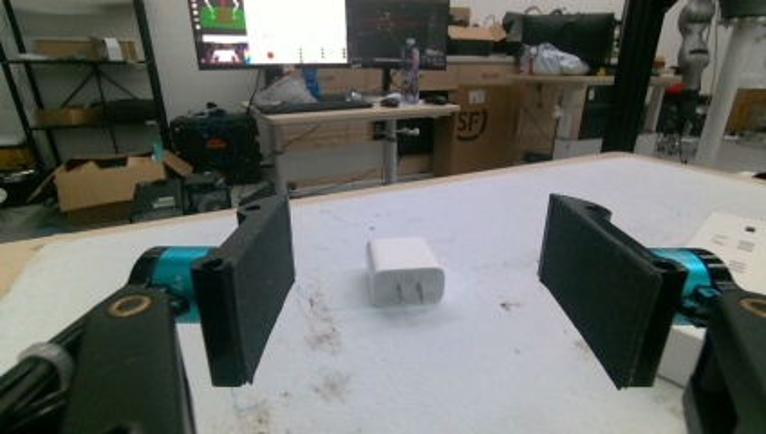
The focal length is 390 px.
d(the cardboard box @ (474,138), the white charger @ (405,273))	2.6 m
